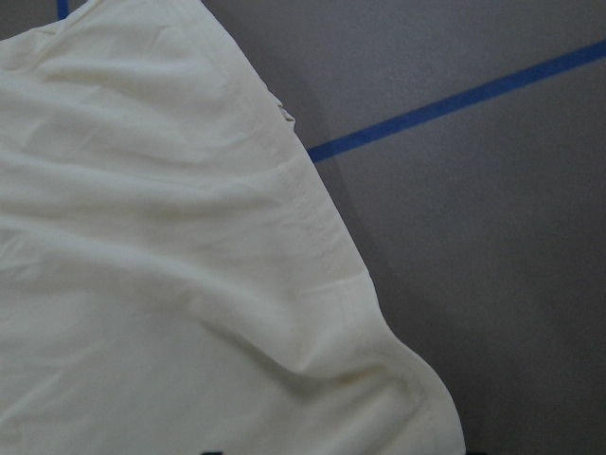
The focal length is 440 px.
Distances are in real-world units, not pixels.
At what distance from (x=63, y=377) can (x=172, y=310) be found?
6.6cm

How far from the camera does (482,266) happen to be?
8.50 inches

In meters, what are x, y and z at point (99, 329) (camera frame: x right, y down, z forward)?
(-0.112, 0.057, 0.240)

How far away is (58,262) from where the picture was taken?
0.834 ft

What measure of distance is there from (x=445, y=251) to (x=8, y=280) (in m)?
0.248

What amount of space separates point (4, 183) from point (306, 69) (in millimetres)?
209

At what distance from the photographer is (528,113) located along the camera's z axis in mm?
236

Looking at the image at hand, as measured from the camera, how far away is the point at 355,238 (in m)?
0.235

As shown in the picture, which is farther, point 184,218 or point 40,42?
point 40,42

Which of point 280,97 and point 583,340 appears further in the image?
point 280,97

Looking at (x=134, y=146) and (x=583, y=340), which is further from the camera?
(x=134, y=146)

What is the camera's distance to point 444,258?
221mm

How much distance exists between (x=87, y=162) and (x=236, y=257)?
0.420 feet

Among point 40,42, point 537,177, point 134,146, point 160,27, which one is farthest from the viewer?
point 40,42

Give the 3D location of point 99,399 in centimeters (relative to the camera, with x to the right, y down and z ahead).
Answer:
(-10.5, 8.9, 22.5)

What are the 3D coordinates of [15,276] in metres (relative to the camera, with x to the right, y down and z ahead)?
(-0.170, 0.029, 0.257)

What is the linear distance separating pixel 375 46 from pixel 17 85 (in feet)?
0.867

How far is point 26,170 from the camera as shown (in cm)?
28.6

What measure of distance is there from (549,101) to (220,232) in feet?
0.636

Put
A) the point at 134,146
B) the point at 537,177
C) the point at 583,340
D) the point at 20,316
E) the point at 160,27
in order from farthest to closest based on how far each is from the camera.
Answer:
the point at 160,27 > the point at 134,146 > the point at 20,316 > the point at 537,177 > the point at 583,340

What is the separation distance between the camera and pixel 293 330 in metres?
0.221

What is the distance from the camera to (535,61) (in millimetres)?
245

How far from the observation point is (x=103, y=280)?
0.247 metres
